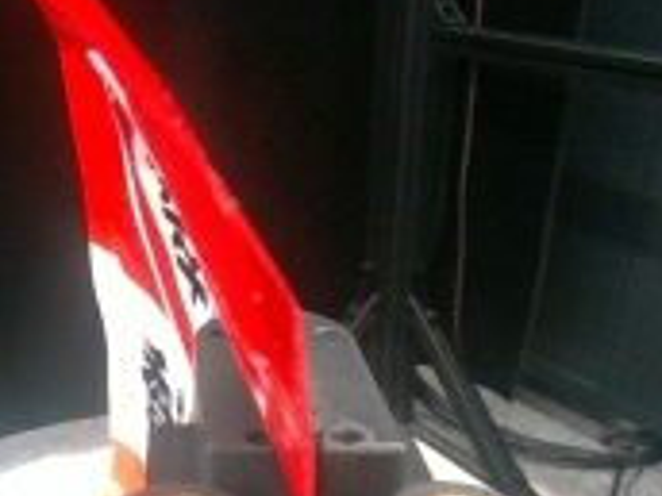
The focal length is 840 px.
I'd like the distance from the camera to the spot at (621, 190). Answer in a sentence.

I'd estimate 1.45 metres.

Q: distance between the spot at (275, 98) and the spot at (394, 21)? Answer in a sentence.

I get 0.24 metres.

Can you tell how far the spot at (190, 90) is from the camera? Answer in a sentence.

Its depth is about 1.29 metres.

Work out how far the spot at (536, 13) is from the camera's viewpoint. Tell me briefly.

Close to 1.41 metres.

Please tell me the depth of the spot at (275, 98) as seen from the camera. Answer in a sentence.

That's 1.40 metres.

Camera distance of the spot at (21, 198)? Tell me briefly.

Roughly 1.20 metres from the viewpoint.

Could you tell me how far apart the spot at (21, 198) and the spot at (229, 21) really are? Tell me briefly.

0.41 metres or so.

